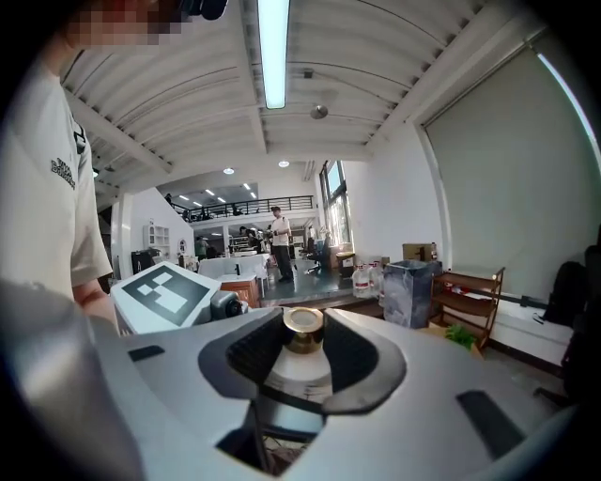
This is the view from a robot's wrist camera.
Q1. Can you tell how far the gold cap at column 303, row 323 is from the camera?
A1. 0.09m

Q2. Distance from camera to the spot at column 377, row 274: does it exceed 1m? Yes or no?
A2. yes

Q3. Could you figure out which of the spot at column 403, row 246 and the spot at column 215, row 214 is farther away?
A3. the spot at column 215, row 214

Q4. Give the 3D distance separating the spot at column 287, row 185 and the gold cap at column 303, row 323.
A4. 7.87m

Q5. Looking at this photo, what's the depth of the spot at column 198, row 144?
A5. 1.79m

Q6. Estimate how far the spot at column 332, row 116 lies from the spot at column 215, row 214 in the physical scene.
A6. 7.57m

Q7. Guess how far the spot at column 332, row 116 is from the lens.
A7. 1.68m

